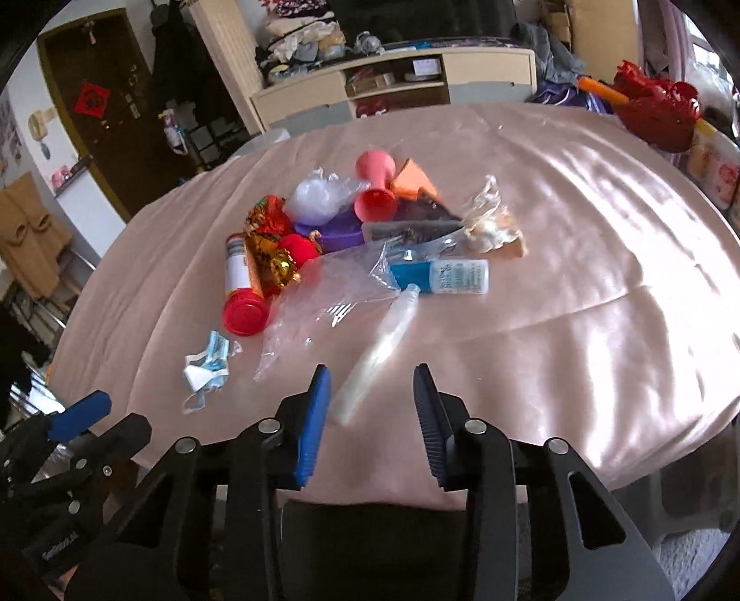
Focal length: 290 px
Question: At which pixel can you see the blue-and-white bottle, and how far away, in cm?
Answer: column 444, row 278, 15.4 cm

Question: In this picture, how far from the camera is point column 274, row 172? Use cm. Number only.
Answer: 34.8

